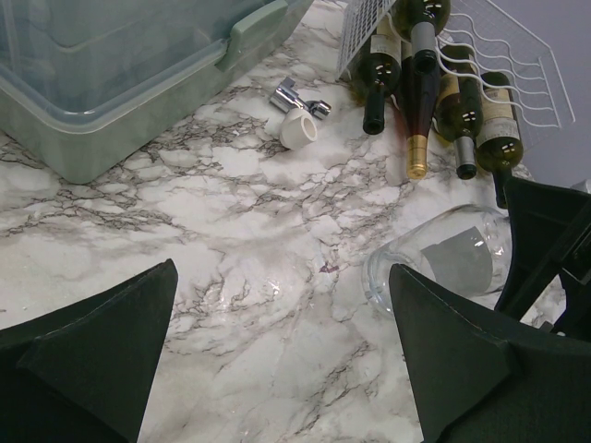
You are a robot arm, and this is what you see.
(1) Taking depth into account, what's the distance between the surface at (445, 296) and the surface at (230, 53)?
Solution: 31.3 centimetres
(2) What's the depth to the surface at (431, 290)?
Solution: Its depth is about 11.1 centimetres.
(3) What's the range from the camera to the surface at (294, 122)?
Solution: Maybe 42.5 centimetres.
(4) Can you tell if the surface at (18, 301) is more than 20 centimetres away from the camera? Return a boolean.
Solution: true
